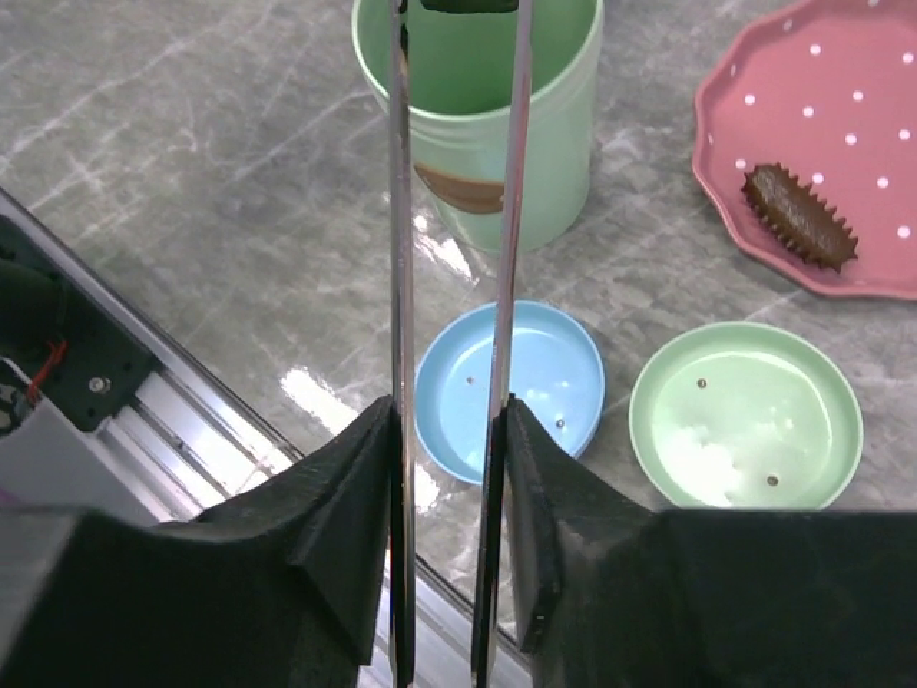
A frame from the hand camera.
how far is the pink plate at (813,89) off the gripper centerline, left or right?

Just about 21.6 cm to the right.

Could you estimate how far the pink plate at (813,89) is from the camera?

Roughly 34.5 cm.

